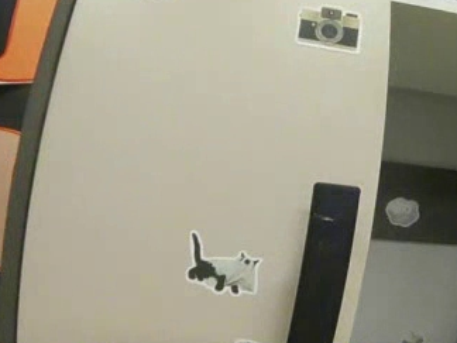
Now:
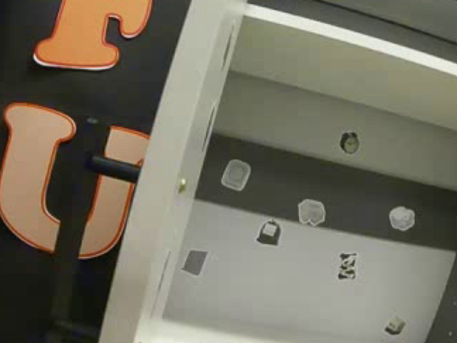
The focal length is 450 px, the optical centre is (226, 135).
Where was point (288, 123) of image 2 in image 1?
hidden
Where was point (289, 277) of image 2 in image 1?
hidden
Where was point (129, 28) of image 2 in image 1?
hidden
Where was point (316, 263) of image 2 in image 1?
hidden
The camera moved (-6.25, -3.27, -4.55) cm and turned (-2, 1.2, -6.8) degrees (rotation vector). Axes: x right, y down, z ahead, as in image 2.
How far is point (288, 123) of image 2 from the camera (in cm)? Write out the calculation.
In image 1: hidden, so can't triangulate
Estimated depth ≈ 63.8 cm
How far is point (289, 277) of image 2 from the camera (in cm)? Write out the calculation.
In image 1: hidden, so can't triangulate
Estimated depth ≈ 64.4 cm
